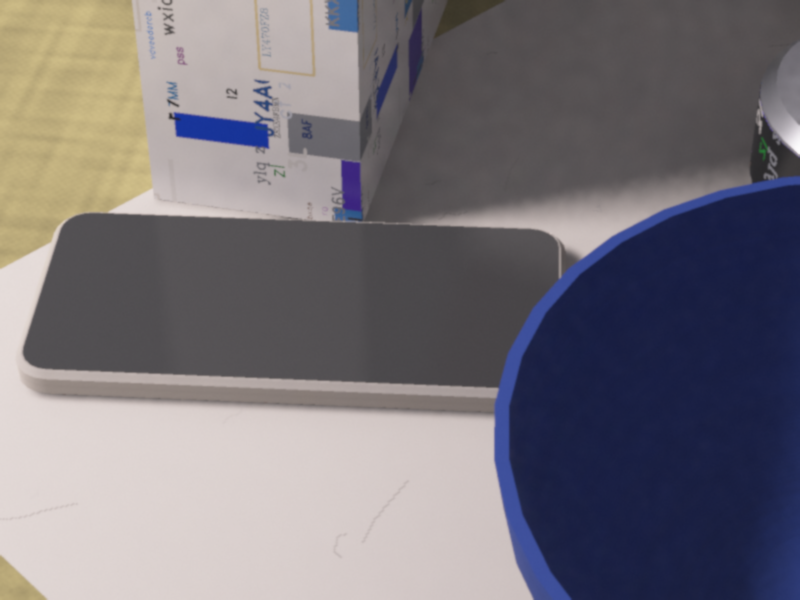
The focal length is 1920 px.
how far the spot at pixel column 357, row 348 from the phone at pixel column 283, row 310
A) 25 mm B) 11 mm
A)
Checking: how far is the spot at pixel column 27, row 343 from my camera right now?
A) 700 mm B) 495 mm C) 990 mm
B)
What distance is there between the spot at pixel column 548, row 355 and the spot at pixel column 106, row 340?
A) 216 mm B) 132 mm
B)
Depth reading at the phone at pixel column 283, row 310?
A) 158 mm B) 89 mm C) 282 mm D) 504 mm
D)
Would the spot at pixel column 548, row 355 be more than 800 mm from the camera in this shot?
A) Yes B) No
B)
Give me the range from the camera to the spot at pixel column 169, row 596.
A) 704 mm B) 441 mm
B)
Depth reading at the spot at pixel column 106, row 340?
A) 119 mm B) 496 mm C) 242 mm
B)
